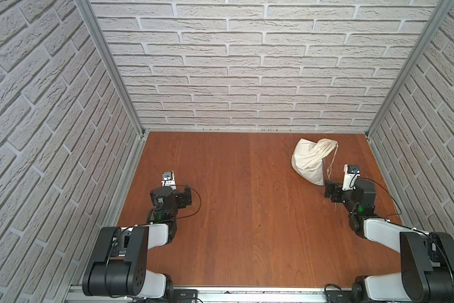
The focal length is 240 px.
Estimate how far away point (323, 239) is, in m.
0.887
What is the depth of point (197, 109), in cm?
116.4
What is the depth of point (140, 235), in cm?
48.2
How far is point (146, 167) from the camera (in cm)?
109.1
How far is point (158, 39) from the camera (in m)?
0.909
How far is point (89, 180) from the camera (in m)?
0.862
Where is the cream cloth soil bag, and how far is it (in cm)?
(307, 160), 96.1 cm
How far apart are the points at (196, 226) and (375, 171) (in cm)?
81.6
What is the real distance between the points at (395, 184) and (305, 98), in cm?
55.3
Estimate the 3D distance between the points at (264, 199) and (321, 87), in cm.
55.5
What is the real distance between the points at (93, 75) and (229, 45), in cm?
51.2
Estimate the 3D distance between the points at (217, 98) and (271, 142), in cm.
33.6
